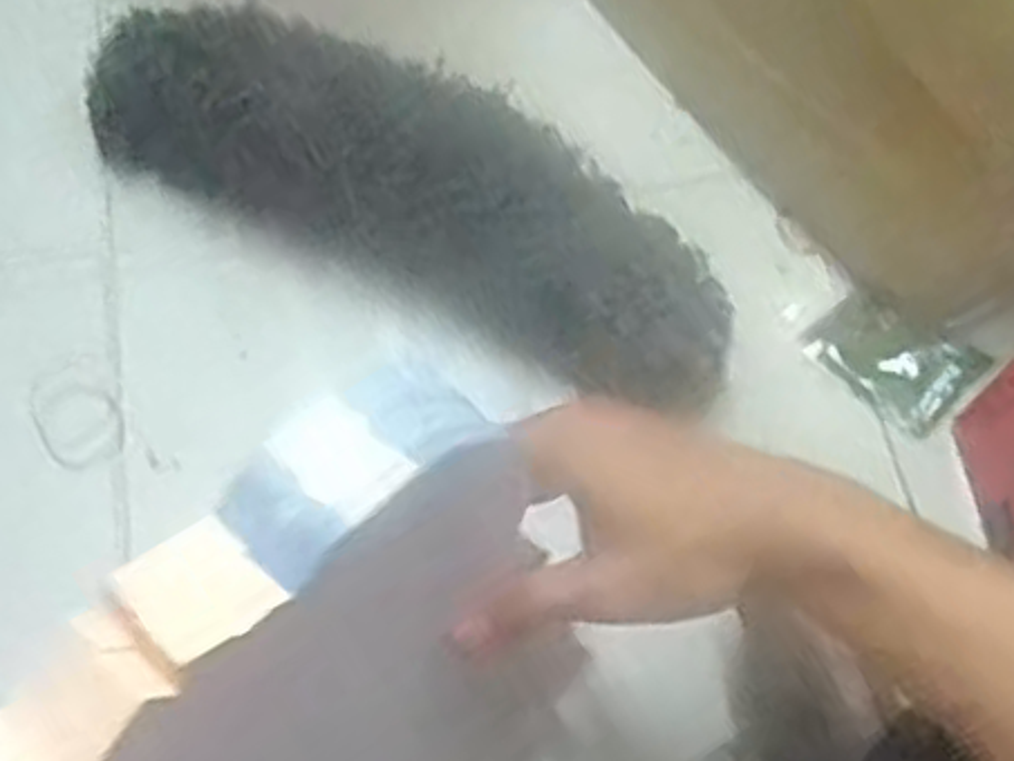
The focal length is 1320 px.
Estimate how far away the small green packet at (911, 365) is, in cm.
69.5
